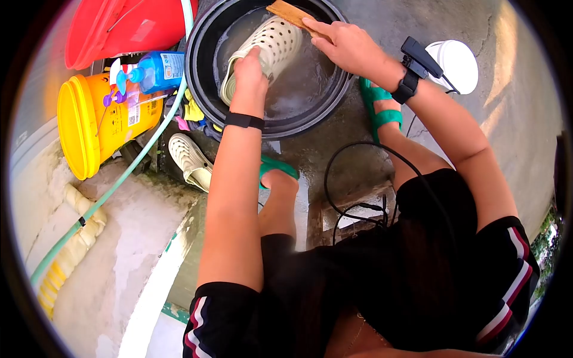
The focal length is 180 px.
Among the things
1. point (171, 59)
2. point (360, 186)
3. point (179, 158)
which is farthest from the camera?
point (360, 186)

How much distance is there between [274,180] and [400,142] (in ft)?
1.291

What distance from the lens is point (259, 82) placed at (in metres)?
0.308

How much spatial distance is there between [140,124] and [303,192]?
27.10 inches

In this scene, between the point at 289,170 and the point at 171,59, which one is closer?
the point at 171,59

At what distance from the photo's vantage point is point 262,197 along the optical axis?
75.3 cm

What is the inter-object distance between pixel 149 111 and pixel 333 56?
608 mm

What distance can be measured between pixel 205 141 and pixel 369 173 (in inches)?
25.24

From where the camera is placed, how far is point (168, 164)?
2.301ft

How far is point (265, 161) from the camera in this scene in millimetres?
630

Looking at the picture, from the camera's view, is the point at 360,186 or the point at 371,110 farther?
the point at 360,186

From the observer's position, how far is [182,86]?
39.8 centimetres

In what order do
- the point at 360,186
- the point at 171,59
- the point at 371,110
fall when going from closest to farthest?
the point at 171,59
the point at 371,110
the point at 360,186

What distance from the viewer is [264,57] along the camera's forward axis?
13.63 inches

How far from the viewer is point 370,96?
48.1 centimetres

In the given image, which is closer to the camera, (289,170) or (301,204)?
(289,170)

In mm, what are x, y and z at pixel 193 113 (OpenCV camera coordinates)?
(-272, -180, 441)

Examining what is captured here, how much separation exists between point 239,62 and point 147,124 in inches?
18.22

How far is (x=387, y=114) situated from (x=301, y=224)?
596 millimetres

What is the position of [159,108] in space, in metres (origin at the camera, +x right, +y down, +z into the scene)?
(-0.491, -0.257, 0.524)

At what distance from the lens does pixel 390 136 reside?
0.441 meters

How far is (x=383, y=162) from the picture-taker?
652 mm

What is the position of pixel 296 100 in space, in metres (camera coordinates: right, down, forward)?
(0.016, -0.191, 0.428)
